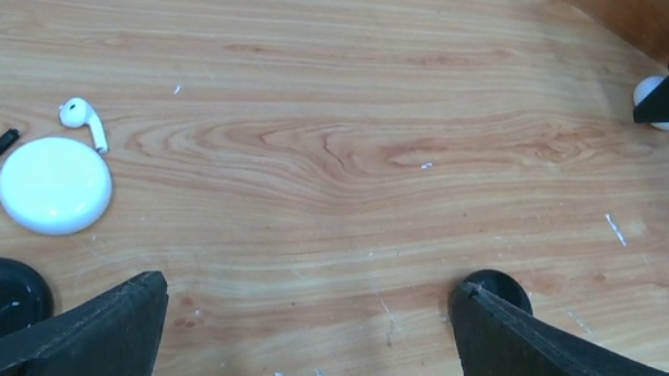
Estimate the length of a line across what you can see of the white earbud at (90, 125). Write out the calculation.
True span ≈ 2.7 cm
Endpoints: (64, 105), (106, 138)
Apparent span = √((106 - 64)² + (138 - 105)²) = 53 px
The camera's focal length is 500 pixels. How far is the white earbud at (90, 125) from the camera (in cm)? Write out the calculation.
Depth = focal length · true span / apparent span = 500 · 2.7 / 53 = 25.5 cm
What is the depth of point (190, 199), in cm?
27.1
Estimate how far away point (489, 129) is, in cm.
36.3
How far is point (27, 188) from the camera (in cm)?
22.8
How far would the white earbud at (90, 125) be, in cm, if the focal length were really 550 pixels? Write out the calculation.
Depth = focal length · true span / apparent span = 550 · 2.7 / 53 = 28.0 cm
